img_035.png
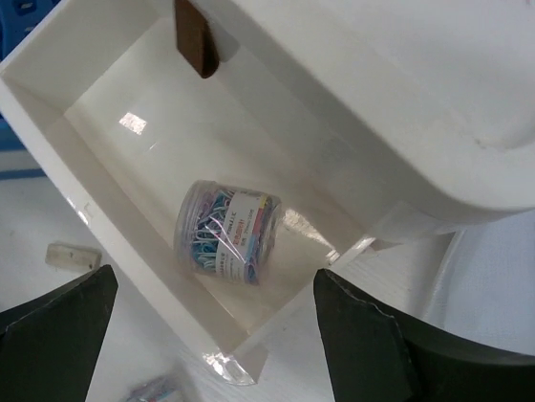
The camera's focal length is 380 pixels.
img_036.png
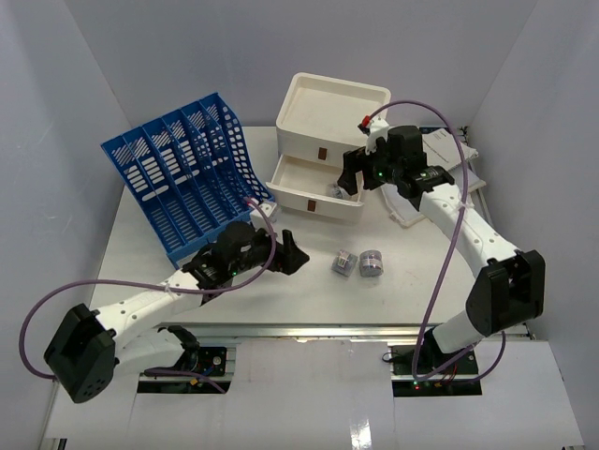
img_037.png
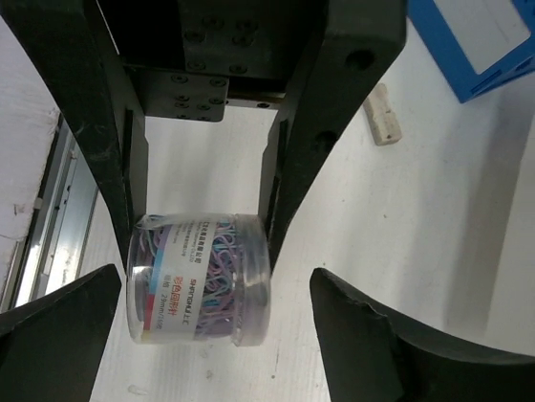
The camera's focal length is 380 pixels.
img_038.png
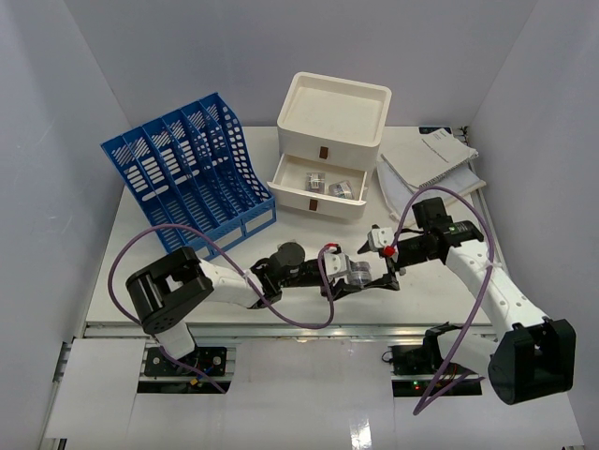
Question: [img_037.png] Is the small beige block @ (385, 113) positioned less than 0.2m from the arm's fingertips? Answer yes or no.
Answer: No.

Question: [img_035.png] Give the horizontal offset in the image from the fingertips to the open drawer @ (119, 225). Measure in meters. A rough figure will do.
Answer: I'd say 0.06m left.

